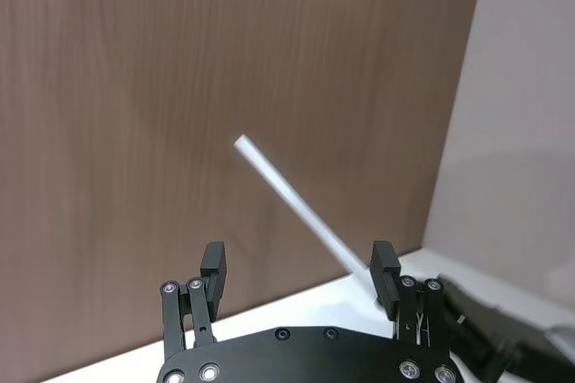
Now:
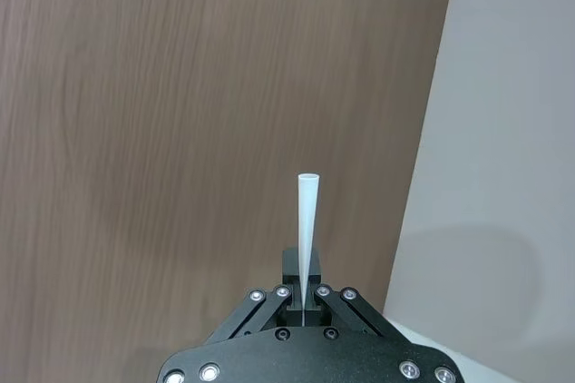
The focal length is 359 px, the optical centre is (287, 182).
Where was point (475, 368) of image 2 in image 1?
[515, 293]
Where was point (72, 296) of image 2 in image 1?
[123, 186]
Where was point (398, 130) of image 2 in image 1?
[436, 54]
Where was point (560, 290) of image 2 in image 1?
out of view
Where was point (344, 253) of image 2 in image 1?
[377, 178]
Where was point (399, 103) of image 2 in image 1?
[436, 25]
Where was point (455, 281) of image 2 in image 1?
[497, 210]
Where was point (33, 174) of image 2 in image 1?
[82, 75]
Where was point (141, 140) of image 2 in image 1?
[171, 49]
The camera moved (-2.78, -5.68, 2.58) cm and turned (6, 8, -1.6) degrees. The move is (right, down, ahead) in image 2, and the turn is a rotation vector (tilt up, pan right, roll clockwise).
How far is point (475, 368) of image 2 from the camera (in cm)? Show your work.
In image 1: (515, 293)
Lens distortion: small
With the camera's turn undone = (515, 293) rotated by (-6, -8, 1.6) degrees = (453, 331)
Parallax in y = 331 - 368 = -37 px
Pixels from centre = 331 - 182 = 149 px
Depth = (focal length * move down - pixels from centre * move ahead) / parallax = (359 * (-5.68) - 149 * 2.58) / (-37) = (-2039.12 - 384.42) / (-37) = -2423.54 / (-37) = 65.5 cm
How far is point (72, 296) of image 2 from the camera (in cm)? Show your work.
In image 1: (123, 186)
Lens distortion: small
With the camera's turn undone = (123, 186) rotated by (-6, -8, 1.6) degrees = (56, 220)
Parallax in y = 220 - 296 = -76 px
Pixels from centre = 220 - 182 = 38 px
Depth = (focal length * move down - pixels from centre * move ahead) / parallax = (359 * (-5.68) - 38 * 2.58) / (-76) = (-2039.12 - 98.04) / (-76) = -2137.16 / (-76) = 28.1 cm
